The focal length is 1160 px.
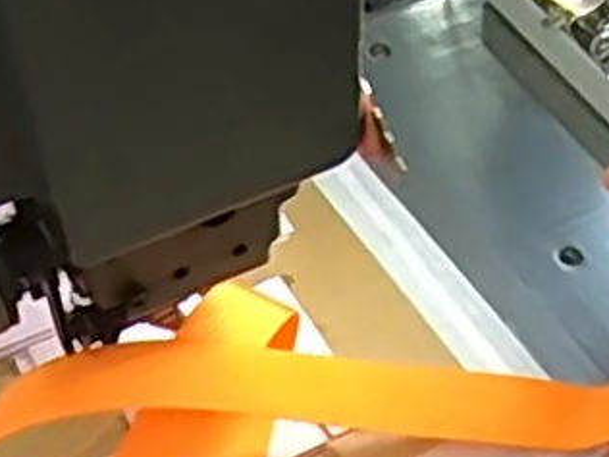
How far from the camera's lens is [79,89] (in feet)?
0.822

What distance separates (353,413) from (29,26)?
0.184 meters

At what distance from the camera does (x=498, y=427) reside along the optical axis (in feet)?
1.277

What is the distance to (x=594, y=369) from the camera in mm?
419

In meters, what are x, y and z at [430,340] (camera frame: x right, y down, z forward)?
(0.047, 0.041, 0.430)

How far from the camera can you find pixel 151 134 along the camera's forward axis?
27.5 cm

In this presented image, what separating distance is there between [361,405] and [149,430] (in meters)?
0.070

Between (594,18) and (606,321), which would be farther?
(594,18)

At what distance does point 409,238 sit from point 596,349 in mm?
85

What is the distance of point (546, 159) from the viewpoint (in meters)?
0.490

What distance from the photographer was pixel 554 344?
0.427 m

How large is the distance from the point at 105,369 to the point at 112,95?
0.388 feet

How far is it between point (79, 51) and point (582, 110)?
317 millimetres

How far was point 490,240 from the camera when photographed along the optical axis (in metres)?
0.456

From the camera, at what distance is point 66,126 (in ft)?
0.838

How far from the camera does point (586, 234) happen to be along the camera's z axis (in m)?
0.460

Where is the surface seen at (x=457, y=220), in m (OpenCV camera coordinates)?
(0.061, -0.003, 0.461)

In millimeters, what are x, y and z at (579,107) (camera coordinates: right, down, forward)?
(123, -54, 511)

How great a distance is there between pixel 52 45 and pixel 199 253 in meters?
0.101
